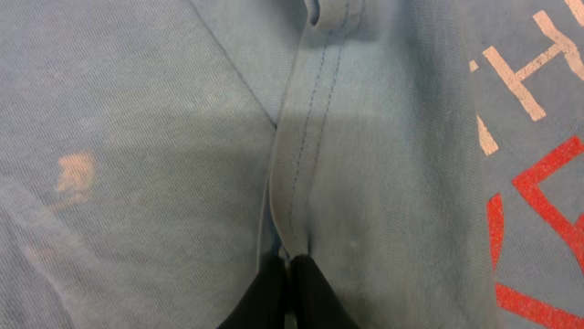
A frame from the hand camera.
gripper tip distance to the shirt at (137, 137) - 70 mm
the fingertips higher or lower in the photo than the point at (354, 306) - higher
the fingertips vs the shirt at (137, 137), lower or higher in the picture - lower
